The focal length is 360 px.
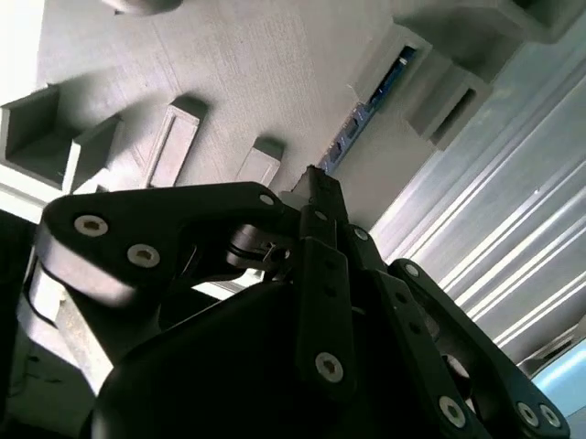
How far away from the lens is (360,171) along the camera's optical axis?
21.0 cm

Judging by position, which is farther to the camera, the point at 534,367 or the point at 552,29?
the point at 534,367

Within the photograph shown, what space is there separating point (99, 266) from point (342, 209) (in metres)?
0.090

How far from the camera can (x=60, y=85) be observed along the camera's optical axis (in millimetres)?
189

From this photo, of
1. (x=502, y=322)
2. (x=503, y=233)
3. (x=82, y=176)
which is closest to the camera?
(x=82, y=176)

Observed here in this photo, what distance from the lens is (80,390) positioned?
5.166 ft

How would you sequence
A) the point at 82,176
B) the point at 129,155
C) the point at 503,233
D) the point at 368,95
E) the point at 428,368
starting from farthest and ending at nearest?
the point at 503,233
the point at 129,155
the point at 82,176
the point at 368,95
the point at 428,368

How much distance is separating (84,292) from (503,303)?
28.3 cm

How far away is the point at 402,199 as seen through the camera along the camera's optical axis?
224mm

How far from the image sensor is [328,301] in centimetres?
8.3

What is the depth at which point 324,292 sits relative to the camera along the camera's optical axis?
0.085 metres

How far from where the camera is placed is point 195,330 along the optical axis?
7.0cm

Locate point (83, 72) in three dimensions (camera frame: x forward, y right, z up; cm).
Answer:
(18.5, -10.7, 7.4)

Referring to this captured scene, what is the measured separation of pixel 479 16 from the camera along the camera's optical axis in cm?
16.5

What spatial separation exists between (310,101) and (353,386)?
0.153 m

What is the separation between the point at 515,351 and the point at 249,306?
0.301 metres

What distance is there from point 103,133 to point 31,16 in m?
0.065

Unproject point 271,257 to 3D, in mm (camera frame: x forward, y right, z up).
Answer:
(116, -7, -13)

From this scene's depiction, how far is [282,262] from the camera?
0.373ft

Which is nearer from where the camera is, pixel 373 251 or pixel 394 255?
pixel 373 251

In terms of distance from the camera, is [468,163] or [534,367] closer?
[468,163]

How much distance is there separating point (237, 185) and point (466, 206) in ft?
0.547

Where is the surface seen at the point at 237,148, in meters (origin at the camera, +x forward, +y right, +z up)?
(0.204, -0.030, 0.038)
